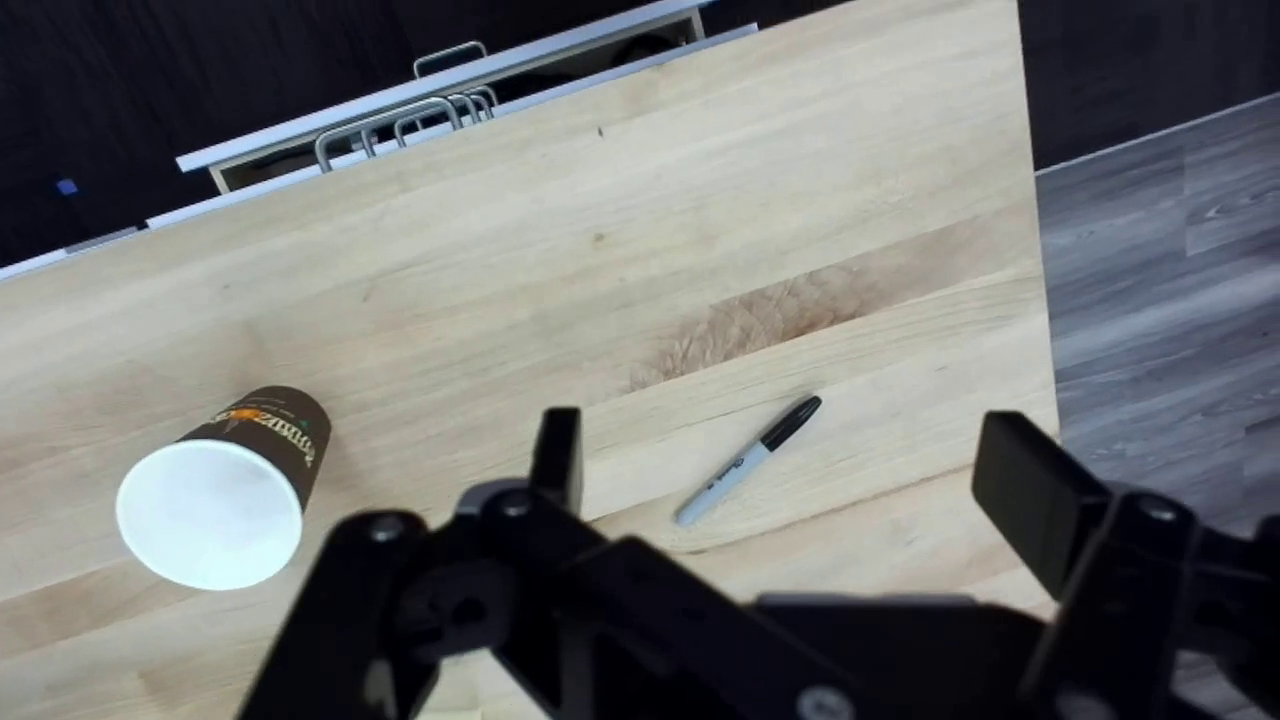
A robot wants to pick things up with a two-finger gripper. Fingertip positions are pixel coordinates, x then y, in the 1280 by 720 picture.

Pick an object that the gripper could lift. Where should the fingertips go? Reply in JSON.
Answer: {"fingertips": [[190, 407], [330, 505]]}

